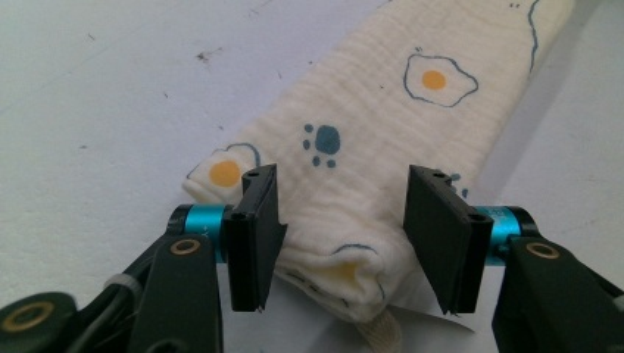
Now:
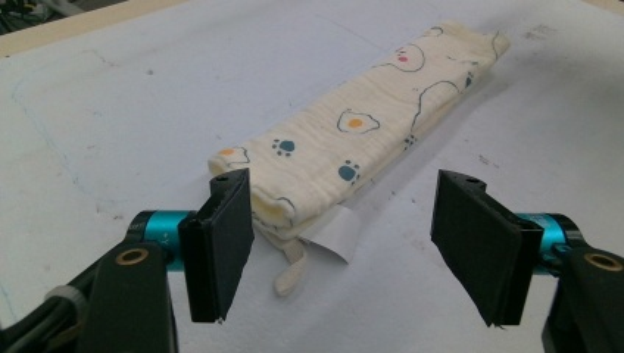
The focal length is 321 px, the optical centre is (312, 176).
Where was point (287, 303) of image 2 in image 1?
hidden
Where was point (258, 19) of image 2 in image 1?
out of view
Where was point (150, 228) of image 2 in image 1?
on the gripper
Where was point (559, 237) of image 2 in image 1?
on the gripper
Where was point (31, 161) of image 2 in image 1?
out of view
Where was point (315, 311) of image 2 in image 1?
hidden
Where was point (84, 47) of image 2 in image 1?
out of view
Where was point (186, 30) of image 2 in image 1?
out of view
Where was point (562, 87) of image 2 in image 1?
out of view
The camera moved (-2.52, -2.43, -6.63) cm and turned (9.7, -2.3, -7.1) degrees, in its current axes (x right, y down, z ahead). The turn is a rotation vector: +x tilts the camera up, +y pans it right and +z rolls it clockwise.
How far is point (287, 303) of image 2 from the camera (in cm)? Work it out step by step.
In image 1: hidden, so can't triangulate
Depth by eye ≈ 17.1 cm
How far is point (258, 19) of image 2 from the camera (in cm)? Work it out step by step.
In image 1: out of view, so can't triangulate
Depth by eye ≈ 34.2 cm
